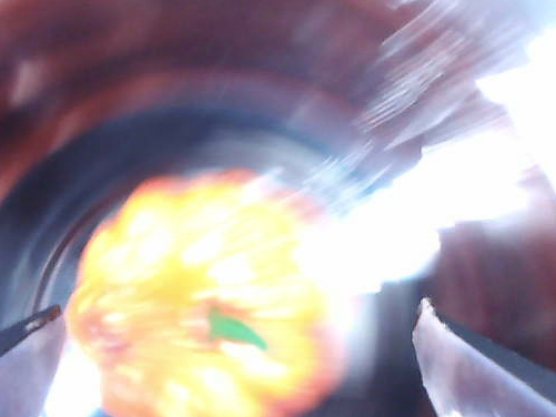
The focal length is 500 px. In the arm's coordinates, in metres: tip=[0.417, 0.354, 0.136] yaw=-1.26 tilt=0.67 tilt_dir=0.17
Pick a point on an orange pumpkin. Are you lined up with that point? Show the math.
Orange pumpkin: pixel (200, 315)
Going straight down, the gripper lands at: (239, 321)
Error right in the picture ≈ -0.010 m
Error up in the picture ≈ 0.001 m
Picture right, in the arm's axes = (cos(yaw), sin(yaw)) = (cos(-1.26), sin(-1.26)) = (0.306, -0.952)
Picture up, in the arm's axes = (-sin(yaw), cos(yaw)) = (0.952, 0.306)
Move = error right × picture right + error up × picture up = -0.010 × (0.306, -0.952) + 0.001 × (0.952, 0.306) = (-0.002, 0.010) m
New position = tip + move = (0.417, 0.354) + (-0.002, 0.010) = (0.415, 0.364) m
Length of the move = √((-0.002)² + 0.010²) = 0.010 m
Lined up (within 0.02 m)? 0.010 < 0.02, so yes
